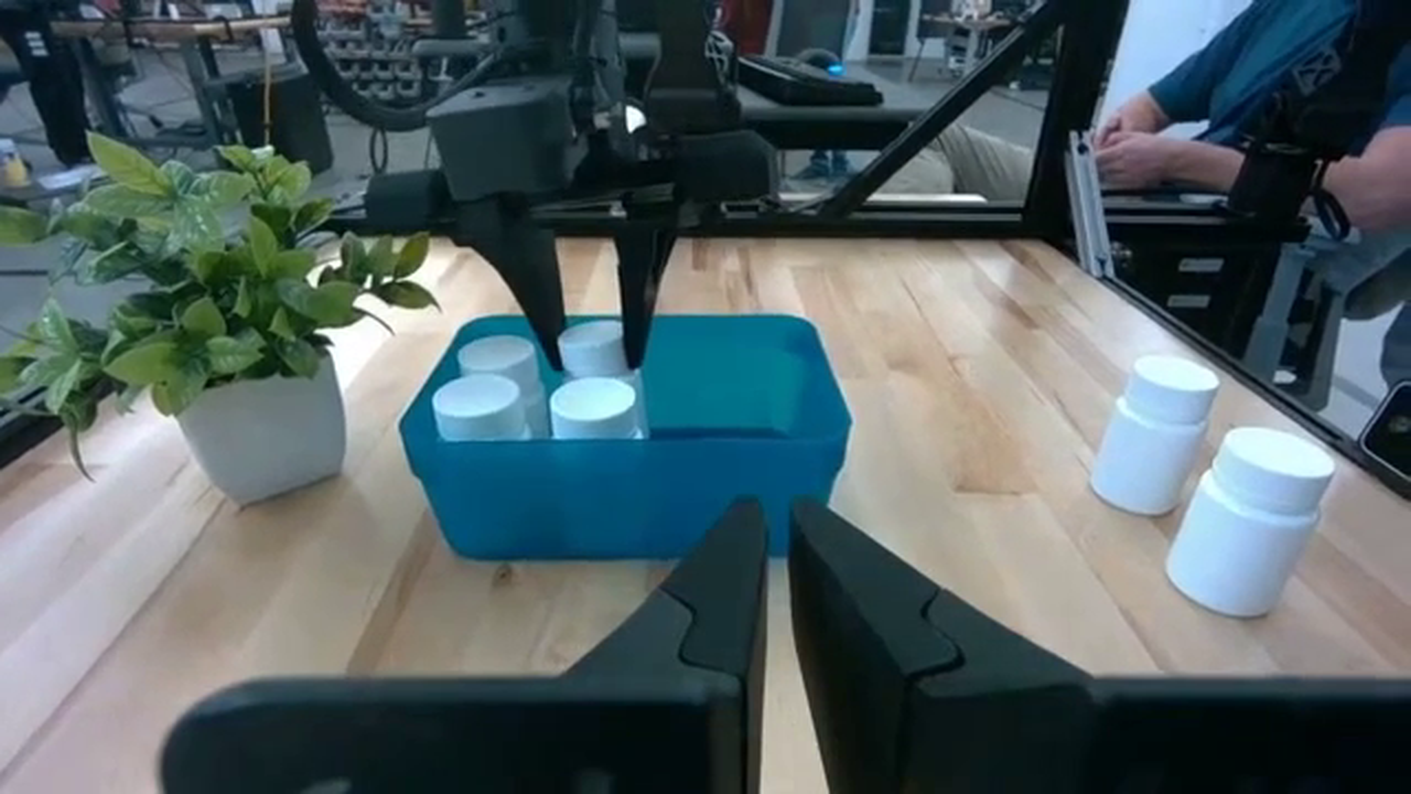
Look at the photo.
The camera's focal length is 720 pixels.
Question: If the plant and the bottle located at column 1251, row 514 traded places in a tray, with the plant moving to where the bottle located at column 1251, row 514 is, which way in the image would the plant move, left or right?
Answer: Right

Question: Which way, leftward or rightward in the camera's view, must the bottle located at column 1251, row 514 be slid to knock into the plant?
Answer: Leftward

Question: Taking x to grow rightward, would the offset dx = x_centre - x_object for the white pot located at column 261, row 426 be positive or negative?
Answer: Positive

